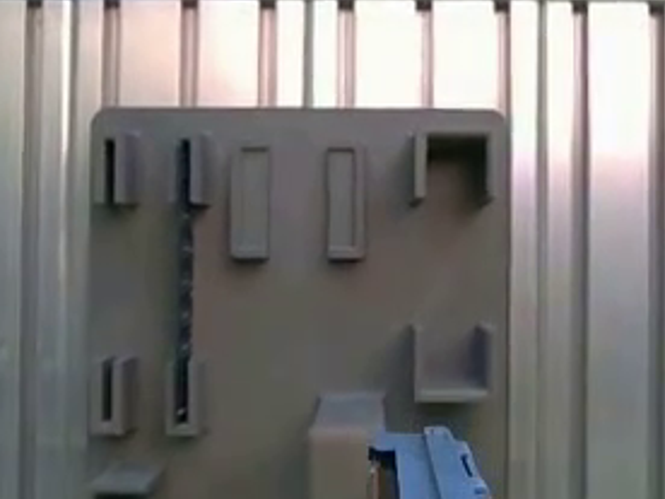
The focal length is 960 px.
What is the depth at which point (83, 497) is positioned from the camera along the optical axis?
484mm

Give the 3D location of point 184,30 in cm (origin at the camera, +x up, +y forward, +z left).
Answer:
(11.1, 48.7, 7.5)

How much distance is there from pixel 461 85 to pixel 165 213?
0.528 feet

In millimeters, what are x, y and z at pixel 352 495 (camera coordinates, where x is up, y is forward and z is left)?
(-86, 334, -7)

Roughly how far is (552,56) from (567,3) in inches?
1.11

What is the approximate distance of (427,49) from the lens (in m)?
0.482

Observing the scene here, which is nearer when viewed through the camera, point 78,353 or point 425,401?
point 425,401

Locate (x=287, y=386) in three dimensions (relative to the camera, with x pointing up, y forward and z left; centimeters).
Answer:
(-6.7, 47.3, 2.1)

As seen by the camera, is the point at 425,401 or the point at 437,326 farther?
the point at 437,326

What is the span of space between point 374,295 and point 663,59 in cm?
18.9

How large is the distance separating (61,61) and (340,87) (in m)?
0.142

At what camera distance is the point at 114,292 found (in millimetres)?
477

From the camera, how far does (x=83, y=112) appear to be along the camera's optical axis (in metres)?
0.486

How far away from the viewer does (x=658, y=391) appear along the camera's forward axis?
0.473m

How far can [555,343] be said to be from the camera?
0.476m

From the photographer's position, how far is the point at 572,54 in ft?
1.560

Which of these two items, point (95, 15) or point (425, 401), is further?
point (95, 15)

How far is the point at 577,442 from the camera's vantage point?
475mm

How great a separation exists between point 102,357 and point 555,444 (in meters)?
0.229

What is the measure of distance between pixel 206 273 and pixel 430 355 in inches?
4.60

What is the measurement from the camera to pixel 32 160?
0.488 meters
